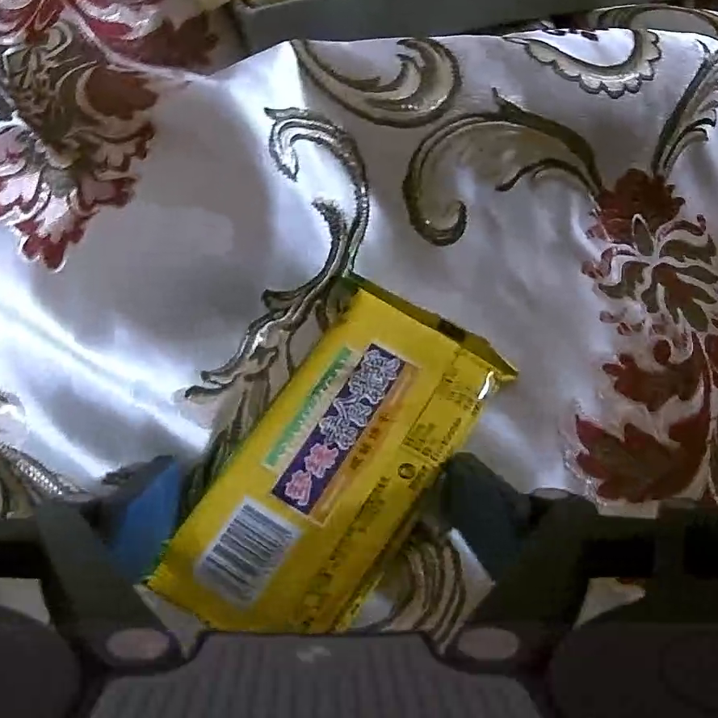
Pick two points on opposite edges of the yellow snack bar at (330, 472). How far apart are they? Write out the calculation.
True span ~ 4.7 cm
Opposite edges: (257, 423), (409, 526)
Span in pixels = sqrt((409 - 257)**2 + (526 - 423)**2) = 184 px
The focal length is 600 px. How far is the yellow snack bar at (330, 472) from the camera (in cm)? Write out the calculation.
Distance from the camera = focal length * true span / span in pixels = 600 * 4.7 / 184 = 15.3 cm
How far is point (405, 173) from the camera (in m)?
0.178
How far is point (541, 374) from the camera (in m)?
0.173
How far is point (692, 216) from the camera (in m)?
0.196
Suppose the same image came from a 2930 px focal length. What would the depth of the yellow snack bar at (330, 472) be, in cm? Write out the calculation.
Distance from the camera = focal length * true span / span in pixels = 2930 * 4.7 / 184 = 74.8 cm
